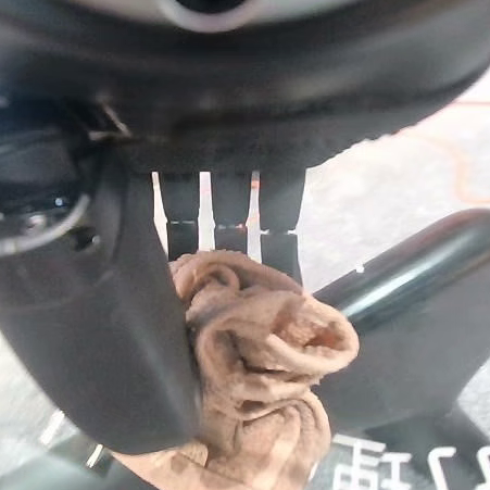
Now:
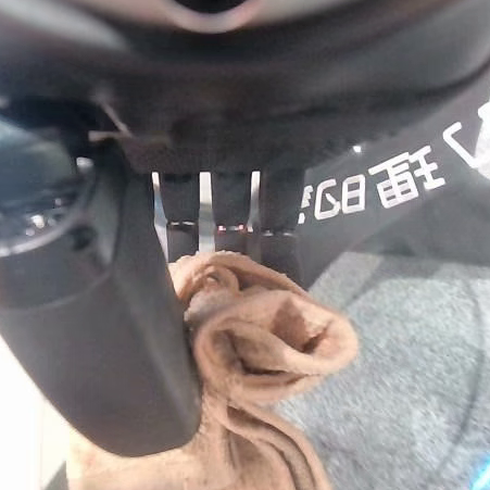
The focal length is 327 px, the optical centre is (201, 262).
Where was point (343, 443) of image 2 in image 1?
out of view
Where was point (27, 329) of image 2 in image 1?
on the gripper
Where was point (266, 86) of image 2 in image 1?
on the gripper
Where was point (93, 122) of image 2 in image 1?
on the gripper
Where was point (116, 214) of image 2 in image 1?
on the gripper
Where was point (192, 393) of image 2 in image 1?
moved
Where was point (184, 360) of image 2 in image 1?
moved
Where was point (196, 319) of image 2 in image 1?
moved
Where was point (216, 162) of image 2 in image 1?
on the gripper
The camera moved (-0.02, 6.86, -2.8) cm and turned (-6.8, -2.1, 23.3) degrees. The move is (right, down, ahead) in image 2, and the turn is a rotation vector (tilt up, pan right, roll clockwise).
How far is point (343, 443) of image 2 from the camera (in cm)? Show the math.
Same point in image 1: out of view, so can't triangulate
Depth: about 43.9 cm
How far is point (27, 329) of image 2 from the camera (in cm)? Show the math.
Same point in image 1: it moves with the camera, so can't triangulate
Depth: about 6.0 cm
